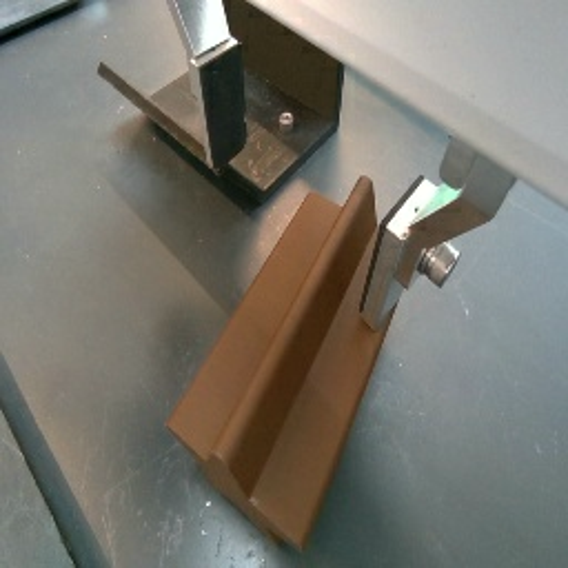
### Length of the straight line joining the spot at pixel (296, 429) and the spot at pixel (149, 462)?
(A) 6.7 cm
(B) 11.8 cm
(A)

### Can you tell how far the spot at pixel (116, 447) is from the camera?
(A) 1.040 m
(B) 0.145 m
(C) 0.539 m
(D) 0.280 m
(B)

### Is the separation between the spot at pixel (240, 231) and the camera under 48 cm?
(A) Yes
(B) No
(A)

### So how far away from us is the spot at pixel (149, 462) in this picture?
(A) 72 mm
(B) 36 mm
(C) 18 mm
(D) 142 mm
(D)

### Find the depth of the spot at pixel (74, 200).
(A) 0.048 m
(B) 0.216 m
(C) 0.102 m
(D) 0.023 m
(B)

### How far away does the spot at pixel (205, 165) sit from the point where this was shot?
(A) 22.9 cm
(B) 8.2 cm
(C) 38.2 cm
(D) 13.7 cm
(A)

